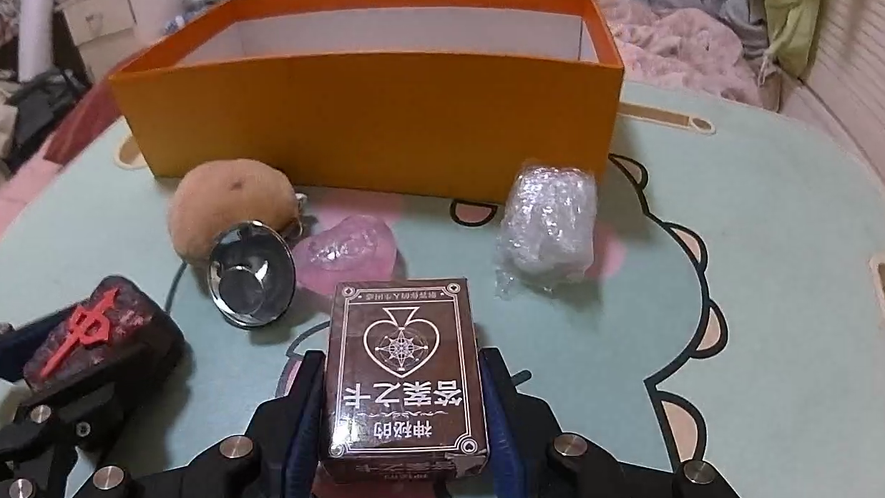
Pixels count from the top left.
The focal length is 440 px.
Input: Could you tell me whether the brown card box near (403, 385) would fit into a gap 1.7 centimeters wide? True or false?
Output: False.
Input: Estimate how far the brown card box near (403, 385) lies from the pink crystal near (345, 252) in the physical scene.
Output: 6.2 centimeters.
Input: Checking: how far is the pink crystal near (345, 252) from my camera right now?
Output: 15.3 centimeters.
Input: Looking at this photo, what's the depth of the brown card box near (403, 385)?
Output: 10.3 centimeters.
